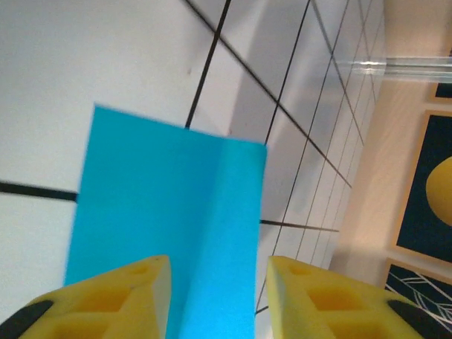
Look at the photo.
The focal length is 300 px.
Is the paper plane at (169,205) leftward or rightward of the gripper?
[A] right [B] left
B
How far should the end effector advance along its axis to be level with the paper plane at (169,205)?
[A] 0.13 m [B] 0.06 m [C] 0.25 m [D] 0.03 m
B
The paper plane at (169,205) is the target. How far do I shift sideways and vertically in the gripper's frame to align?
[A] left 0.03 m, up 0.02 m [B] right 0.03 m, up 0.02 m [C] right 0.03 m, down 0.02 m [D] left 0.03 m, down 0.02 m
D
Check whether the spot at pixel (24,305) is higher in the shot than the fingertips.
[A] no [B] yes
A
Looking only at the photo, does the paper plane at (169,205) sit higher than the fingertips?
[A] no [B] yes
B
